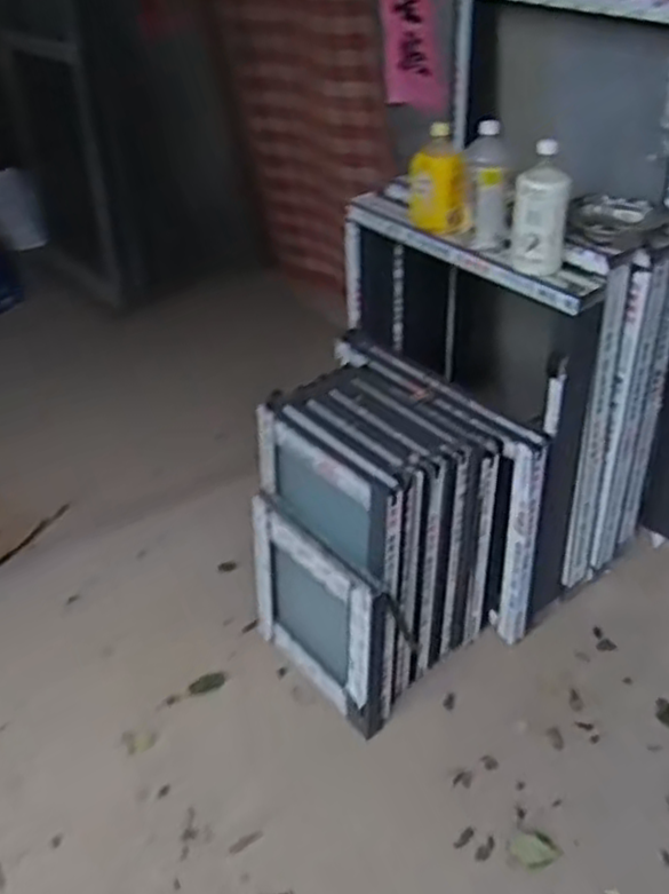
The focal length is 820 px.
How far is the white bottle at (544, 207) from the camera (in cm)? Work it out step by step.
Endpoints: (548, 138), (535, 276)
True size ~ 24.0 cm
Size in the image = sqrt((548 - 535)**2 + (276 - 138)**2) = 139 px
Distance from the camera = focal length * true size / size in the image = 820 * 24.0 / 139 = 141.6 cm
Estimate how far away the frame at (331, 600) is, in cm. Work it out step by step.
Endpoints: (258, 493), (368, 736)
True size ~ 52.5 cm
Size in the image = sqrt((368 - 258)**2 + (736 - 493)**2) = 267 px
Distance from the camera = focal length * true size / size in the image = 820 * 52.5 / 267 = 161.2 cm
